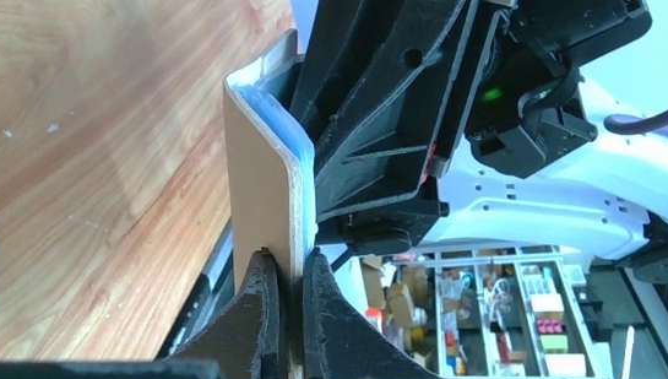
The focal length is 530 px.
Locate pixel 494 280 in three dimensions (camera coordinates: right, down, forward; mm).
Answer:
(1572, 900, 5322)

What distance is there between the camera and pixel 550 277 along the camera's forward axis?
5.174 meters

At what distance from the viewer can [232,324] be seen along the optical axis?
9.1 centimetres

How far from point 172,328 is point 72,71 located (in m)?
0.156

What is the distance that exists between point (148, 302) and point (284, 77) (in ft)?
0.510

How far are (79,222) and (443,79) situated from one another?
174 millimetres

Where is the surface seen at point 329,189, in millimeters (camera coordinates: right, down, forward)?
(-2, 0, 203)

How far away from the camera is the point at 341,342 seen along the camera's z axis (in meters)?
0.085

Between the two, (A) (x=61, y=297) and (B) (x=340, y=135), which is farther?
(A) (x=61, y=297)

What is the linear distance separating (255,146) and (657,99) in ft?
2.375

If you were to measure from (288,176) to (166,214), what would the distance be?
0.703 feet

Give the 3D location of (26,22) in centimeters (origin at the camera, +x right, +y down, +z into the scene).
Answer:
(-13.1, -7.1, 21.7)

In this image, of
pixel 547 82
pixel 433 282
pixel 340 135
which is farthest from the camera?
pixel 433 282

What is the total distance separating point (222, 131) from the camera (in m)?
0.408

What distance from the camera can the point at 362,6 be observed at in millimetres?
214

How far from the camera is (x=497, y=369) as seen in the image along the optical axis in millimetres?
4541

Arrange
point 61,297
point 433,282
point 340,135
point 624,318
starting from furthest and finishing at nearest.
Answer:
point 433,282, point 624,318, point 61,297, point 340,135

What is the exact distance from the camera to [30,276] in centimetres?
20.4

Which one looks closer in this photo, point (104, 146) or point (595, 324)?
point (104, 146)

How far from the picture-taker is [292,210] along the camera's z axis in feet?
0.402

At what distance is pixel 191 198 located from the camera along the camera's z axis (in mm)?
348

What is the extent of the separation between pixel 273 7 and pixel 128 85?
32.7 centimetres

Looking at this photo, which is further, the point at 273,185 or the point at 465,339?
the point at 465,339
